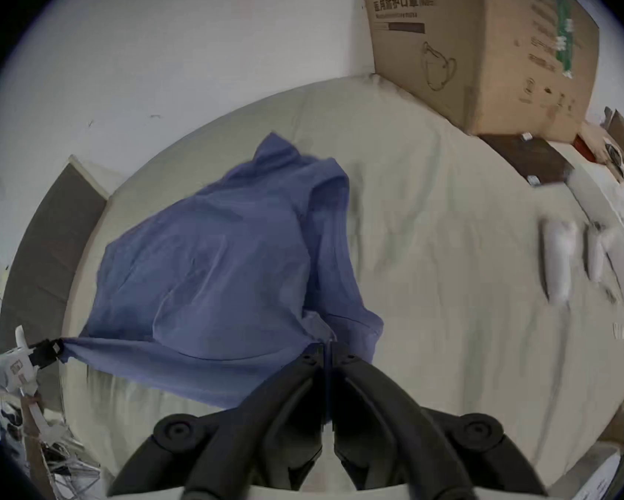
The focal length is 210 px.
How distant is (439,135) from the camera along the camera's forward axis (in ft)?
1.033

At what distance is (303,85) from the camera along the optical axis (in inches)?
26.22

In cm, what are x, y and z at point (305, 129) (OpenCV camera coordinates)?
(-1.8, -26.6, 42.0)

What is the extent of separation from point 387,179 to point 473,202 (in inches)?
4.98

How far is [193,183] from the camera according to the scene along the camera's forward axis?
0.432 meters

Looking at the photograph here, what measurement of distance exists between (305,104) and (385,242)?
1.678 ft

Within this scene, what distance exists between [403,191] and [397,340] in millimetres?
188

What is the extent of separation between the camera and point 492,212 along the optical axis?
8.22 inches

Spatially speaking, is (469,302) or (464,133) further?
(464,133)

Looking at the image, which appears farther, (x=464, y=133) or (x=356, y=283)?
(x=464, y=133)

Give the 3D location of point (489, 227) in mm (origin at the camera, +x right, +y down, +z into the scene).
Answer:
(219, -31, 200)

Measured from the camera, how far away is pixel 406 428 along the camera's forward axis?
4.2cm

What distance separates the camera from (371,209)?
256 millimetres

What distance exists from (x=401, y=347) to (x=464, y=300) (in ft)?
0.266

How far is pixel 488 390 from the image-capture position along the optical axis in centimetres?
11.8

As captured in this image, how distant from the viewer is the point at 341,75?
651mm

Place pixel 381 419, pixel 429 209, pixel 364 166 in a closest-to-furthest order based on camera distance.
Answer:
pixel 381 419 < pixel 429 209 < pixel 364 166

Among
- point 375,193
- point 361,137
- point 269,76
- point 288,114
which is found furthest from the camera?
point 269,76

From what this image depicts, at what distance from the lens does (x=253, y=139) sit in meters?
0.461

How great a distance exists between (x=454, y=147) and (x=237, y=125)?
1.943 feet

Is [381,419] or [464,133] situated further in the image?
[464,133]

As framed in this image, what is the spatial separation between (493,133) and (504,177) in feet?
0.567

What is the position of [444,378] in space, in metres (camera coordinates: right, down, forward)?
(0.118, 0.115, 0.141)
